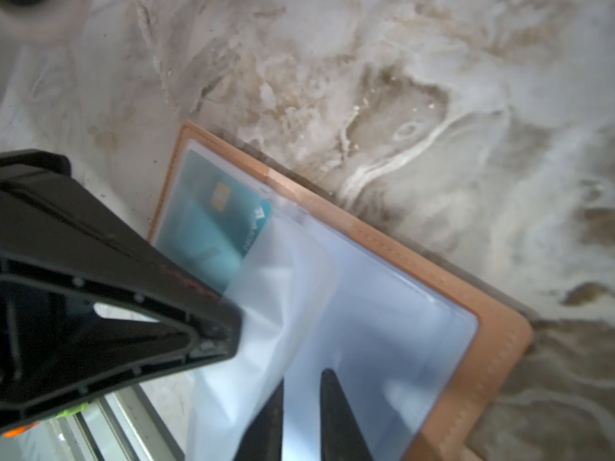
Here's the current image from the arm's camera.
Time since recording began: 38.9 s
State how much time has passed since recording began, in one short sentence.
38.9 s have passed since recording began.
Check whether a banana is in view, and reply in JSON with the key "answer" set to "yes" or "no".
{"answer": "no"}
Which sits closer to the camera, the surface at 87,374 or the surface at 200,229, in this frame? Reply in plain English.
Of the surface at 87,374 and the surface at 200,229, the shallower in depth is the surface at 87,374.
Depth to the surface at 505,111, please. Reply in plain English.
From where the picture was taken, the surface at 505,111 is about 8.8 cm away.
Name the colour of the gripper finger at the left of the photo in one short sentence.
The gripper finger is black.
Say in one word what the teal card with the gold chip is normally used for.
Payment
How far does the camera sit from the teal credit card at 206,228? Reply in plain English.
In this image, the depth of the teal credit card at 206,228 is roughly 13.0 cm.
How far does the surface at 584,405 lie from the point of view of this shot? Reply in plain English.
The surface at 584,405 appears at a camera distance of 7.9 cm.
